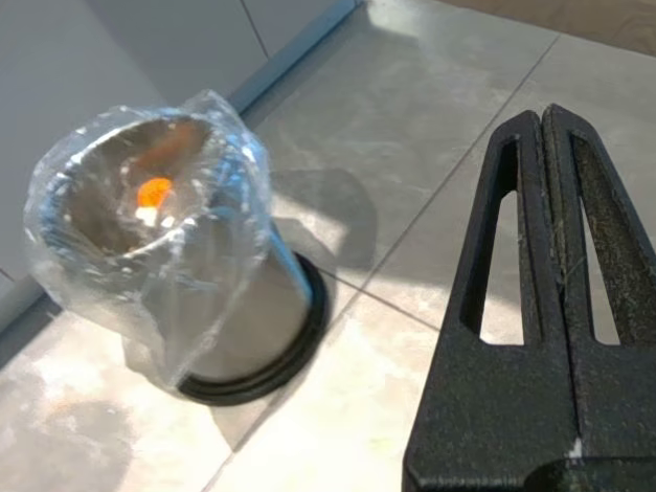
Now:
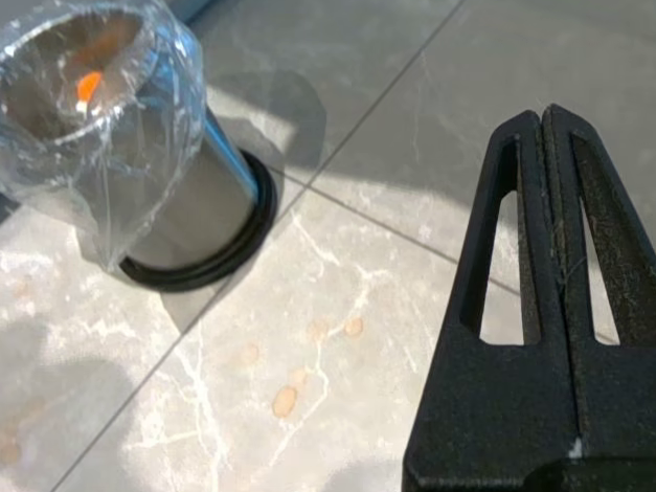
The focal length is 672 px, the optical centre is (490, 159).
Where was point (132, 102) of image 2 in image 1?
[204, 213]
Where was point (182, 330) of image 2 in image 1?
[233, 447]
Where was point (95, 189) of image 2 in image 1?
[163, 305]
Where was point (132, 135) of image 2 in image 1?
[203, 247]
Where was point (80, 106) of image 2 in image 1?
[141, 213]
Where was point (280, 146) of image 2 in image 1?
[332, 247]
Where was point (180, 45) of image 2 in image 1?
[248, 151]
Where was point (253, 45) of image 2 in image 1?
[301, 143]
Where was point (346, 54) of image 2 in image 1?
[396, 152]
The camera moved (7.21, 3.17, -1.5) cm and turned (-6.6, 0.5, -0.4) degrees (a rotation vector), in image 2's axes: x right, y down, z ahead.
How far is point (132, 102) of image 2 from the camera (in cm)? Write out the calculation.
Same point in image 1: (204, 213)
Lens distortion: small
Without the rotation = (204, 213) rotated by (6.6, -0.5, 0.4) degrees = (198, 134)
Parallax in x = 198 - 132 = 66 px
Pixels from centre = 198 - 490 = -292 px
Depth = (focal length × move right - pixels from centre × move ahead) / parallax = (672 × 7.21 - (-292) × (-1.5)) / 66 = (4845.12 - 438) / 66 = 4407.12 / 66 = 66.8 cm
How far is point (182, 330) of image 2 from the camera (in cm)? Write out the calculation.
Same point in image 1: (233, 447)
Lens distortion: small
Without the rotation = (233, 447) rotated by (6.6, -0.5, 0.4) degrees = (235, 358)
Parallax in x = 235 - 182 = 53 px
Pixels from centre = 235 - 490 = -255 px
Depth = (focal length × move right - pixels from centre × move ahead) / parallax = (672 × 7.21 - (-255) × (-1.5)) / 53 = (4845.12 - 382.5) / 53 = 4462.62 / 53 = 84.2 cm
